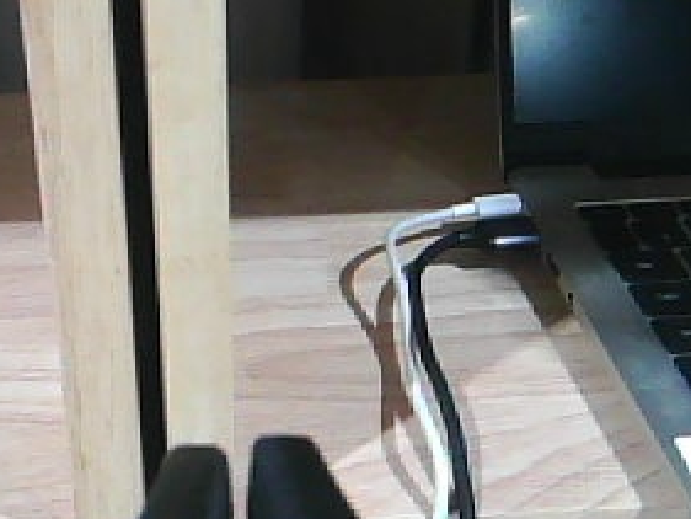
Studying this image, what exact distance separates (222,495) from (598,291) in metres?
0.32

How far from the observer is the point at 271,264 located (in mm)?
444

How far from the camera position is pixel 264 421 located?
367 mm

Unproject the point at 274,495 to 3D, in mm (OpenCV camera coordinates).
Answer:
(-6, 20, 103)

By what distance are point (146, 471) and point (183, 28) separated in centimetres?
12.2

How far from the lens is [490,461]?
0.35m

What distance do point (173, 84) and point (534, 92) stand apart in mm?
249

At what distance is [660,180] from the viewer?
47.4cm

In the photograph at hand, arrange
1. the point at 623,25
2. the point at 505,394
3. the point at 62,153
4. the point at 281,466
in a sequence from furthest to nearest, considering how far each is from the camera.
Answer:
the point at 623,25 → the point at 505,394 → the point at 62,153 → the point at 281,466

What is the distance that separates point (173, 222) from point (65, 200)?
0.03 metres

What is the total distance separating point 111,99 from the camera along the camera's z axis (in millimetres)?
252

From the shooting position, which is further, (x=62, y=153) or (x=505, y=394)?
(x=505, y=394)

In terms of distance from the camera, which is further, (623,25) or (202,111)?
(623,25)

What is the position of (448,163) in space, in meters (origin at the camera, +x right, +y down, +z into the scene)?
(0.043, -0.040, 0.514)

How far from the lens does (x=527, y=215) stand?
45.2cm

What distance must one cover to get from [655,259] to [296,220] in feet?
0.44

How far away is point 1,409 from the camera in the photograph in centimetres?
36.2

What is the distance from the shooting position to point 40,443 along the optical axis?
1.145 ft

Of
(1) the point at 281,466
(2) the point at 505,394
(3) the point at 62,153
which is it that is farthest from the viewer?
(2) the point at 505,394

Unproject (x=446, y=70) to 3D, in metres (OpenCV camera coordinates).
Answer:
(0.055, -0.104, 0.670)

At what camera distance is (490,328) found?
413mm

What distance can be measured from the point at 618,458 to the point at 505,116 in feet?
0.54

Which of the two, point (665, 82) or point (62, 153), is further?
point (665, 82)
